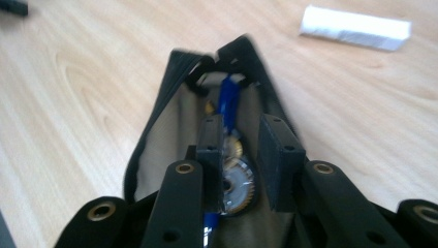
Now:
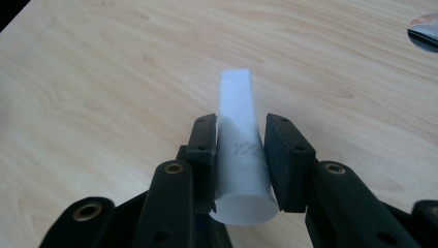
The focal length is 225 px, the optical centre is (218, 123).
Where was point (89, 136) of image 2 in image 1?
[134, 12]
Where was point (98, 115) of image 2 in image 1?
out of view
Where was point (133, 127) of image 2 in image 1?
[180, 10]
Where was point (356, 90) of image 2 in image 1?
[410, 12]
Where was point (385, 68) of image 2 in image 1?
out of view
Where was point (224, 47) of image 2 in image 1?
out of view
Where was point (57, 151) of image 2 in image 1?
[101, 19]
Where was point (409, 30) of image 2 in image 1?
out of view
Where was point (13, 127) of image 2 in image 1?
out of view
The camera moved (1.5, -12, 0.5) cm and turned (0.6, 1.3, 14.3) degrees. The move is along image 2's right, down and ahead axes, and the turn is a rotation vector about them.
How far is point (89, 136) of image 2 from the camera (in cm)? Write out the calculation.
In image 1: (134, 12)
Lens distortion: small
Without the rotation = (134, 12) rotated by (-0.6, -1.3, -14.3) degrees = (104, 39)
Shift in y = 39 − 136 = -97 px
Pixels from centre = 39 − 123 = -84 px
Depth = (focal length × move down − pixels from centre × move ahead) ÷ shift = (225 × (-12) − (-84) × 0.5) ÷ (-97) = (-2700 − (-42)) ÷ (-97) = -2658 ÷ (-97) = 27.4 cm
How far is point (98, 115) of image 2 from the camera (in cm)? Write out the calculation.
In image 1: out of view, so can't triangulate
Depth ≈ 27.6 cm
